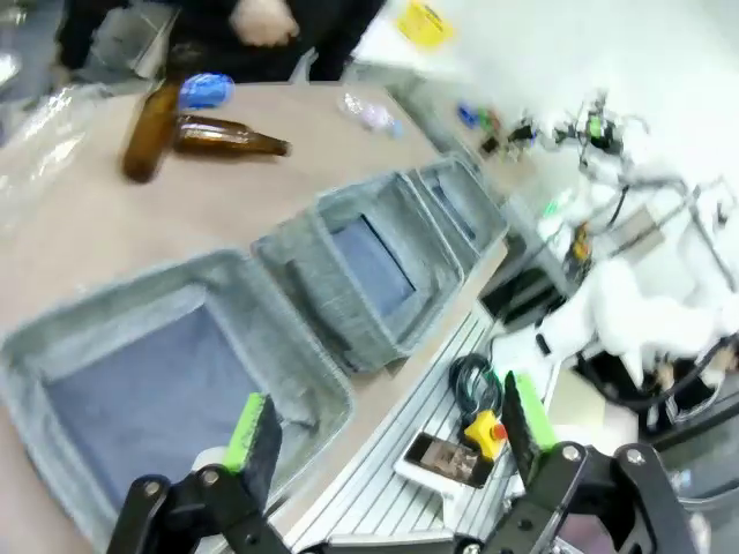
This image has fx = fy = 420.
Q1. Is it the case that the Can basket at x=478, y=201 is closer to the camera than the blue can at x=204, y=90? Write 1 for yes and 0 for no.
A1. 0

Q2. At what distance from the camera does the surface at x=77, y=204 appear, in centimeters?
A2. The camera is 38.6cm from the surface at x=77, y=204.

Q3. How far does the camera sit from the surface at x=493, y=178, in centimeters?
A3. Approximately 189.2cm.

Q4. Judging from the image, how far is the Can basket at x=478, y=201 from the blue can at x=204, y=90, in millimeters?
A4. Looks like 692mm.

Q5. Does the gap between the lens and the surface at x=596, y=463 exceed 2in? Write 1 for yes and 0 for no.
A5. 1

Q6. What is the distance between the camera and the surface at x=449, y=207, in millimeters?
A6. Looks like 979mm.

